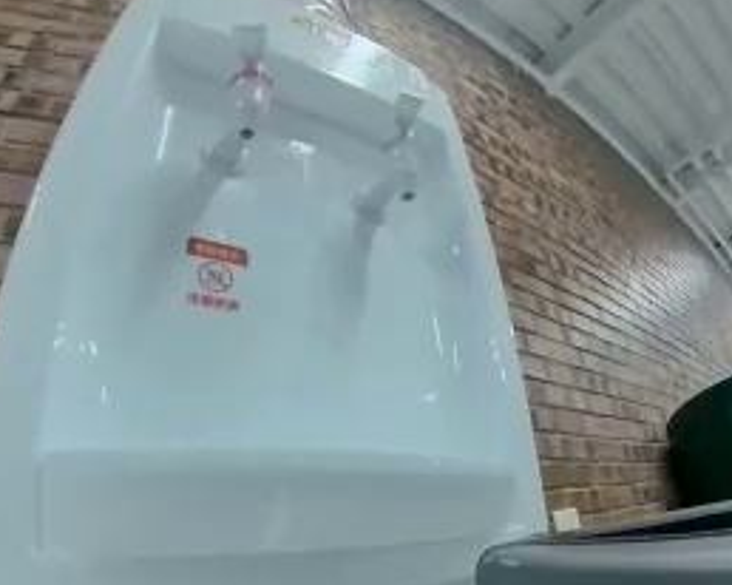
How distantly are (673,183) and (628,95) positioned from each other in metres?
0.80

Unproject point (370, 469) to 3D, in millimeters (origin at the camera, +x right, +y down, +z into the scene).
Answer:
(2, 64, 146)

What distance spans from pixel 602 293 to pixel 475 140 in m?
0.63

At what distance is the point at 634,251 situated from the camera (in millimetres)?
1772

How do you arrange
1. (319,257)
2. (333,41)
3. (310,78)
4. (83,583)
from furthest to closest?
(333,41)
(310,78)
(319,257)
(83,583)

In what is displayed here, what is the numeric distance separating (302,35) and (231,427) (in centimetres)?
31.4

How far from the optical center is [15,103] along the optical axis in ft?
1.86

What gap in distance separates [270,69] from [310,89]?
33mm

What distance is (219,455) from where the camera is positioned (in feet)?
0.41

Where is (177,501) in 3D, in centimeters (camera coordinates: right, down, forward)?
(-6.1, 6.5, 11.9)

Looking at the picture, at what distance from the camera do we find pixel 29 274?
0.479 feet

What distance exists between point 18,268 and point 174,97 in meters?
0.17

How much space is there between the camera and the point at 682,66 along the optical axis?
243.1 cm

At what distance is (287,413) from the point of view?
207 mm

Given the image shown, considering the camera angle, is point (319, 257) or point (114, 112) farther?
point (319, 257)

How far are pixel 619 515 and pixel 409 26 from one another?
1.69 metres

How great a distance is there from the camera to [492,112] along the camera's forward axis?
1509mm

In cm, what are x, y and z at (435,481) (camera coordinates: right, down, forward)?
(3.0, 7.7, 16.4)

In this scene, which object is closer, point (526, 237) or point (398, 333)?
point (398, 333)

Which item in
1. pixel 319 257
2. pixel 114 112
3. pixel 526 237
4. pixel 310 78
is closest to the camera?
pixel 114 112

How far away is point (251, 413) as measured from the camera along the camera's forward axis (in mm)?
197

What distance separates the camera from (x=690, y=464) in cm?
100.3

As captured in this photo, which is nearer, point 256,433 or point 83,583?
point 83,583
